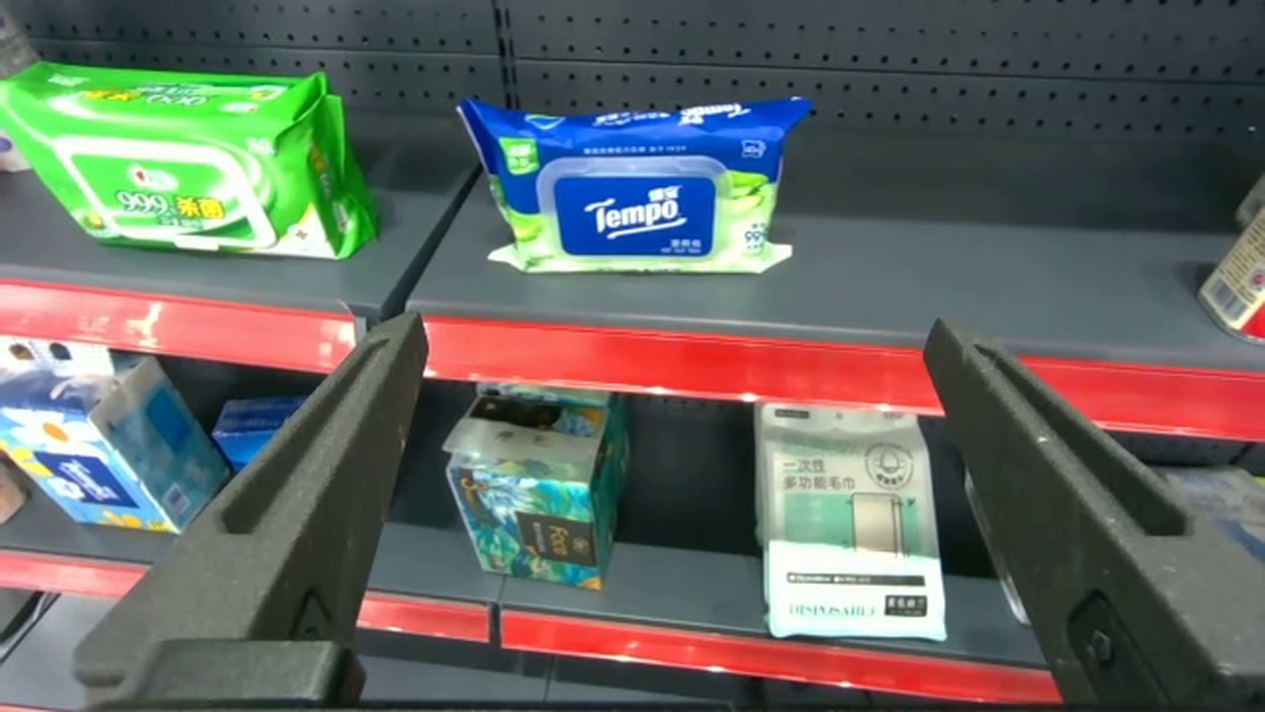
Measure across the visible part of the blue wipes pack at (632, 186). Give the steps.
Actual size ~ 17.7 cm
Opposite edges: (491, 187), (778, 185)
Size in pixels = sqrt((778 - 491)**2 + (187 - 185)**2) = 287 px
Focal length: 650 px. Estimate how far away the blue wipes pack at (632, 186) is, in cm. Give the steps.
Depth = focal length * actual size / size in pixels = 650 * 17.7 / 287 = 40.1 cm
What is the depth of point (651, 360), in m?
0.40
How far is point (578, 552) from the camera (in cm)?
65.6
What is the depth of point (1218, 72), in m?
0.54
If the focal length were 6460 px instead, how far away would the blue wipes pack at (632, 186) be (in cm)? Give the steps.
Depth = focal length * actual size / size in pixels = 6460 * 17.7 / 287 = 398.4 cm
